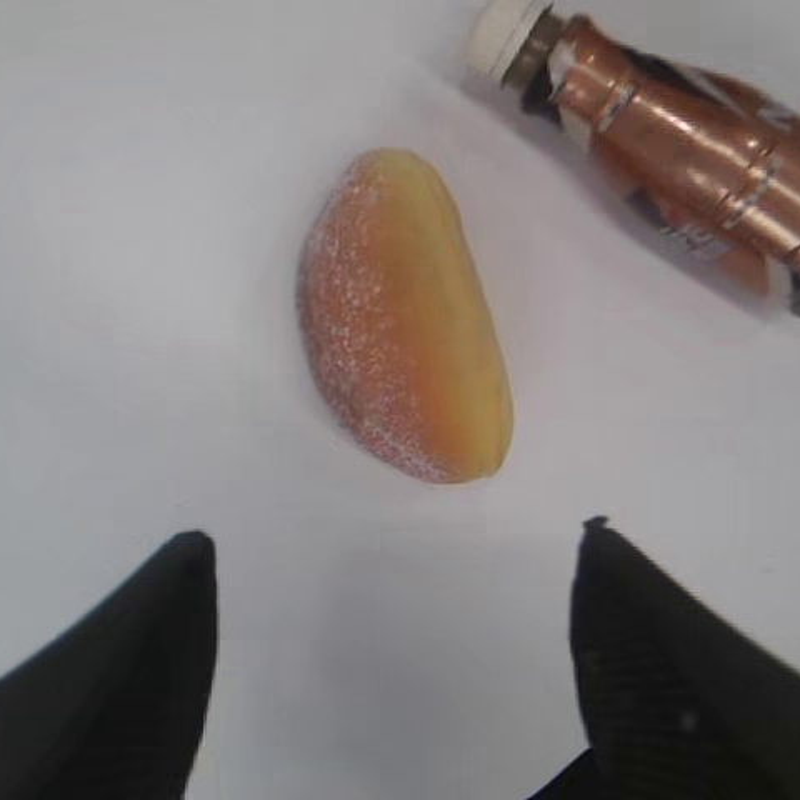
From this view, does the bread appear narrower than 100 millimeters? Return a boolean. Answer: True
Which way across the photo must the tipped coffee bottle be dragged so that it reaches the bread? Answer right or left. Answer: left
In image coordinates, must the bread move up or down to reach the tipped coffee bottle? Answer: up
